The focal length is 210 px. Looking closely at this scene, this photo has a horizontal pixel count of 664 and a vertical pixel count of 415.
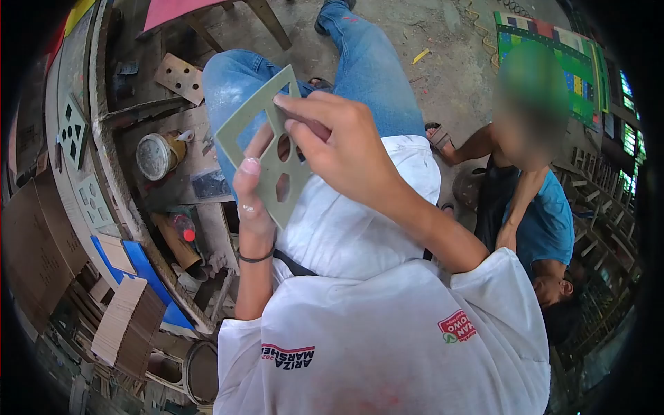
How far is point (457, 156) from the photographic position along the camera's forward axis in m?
0.79

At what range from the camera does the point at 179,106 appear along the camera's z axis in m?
0.48

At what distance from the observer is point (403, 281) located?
25.4 centimetres

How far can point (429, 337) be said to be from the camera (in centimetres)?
17.4

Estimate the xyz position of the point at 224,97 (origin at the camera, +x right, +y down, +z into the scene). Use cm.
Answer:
(-16.5, -18.5, 27.4)

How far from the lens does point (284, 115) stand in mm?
185

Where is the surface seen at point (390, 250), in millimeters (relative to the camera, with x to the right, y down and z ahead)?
(85, 51, 277)

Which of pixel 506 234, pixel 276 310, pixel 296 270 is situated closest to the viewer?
pixel 276 310

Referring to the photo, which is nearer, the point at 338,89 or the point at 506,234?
the point at 338,89

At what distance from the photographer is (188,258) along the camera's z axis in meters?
0.59

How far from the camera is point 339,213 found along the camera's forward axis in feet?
0.94

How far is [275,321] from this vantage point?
0.26m

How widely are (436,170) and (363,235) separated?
0.574 feet

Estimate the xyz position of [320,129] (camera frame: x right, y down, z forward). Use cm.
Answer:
(-0.6, -7.0, 16.9)

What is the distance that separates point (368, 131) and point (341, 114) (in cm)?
2.4

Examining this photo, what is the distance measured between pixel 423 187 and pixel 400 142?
78 millimetres

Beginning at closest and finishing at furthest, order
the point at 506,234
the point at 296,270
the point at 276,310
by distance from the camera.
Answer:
the point at 276,310, the point at 296,270, the point at 506,234

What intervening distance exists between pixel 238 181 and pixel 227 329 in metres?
0.27

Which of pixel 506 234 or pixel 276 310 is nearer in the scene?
pixel 276 310

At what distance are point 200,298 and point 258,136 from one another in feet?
3.08

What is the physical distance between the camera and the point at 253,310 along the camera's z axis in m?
0.28

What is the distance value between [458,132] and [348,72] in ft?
2.62
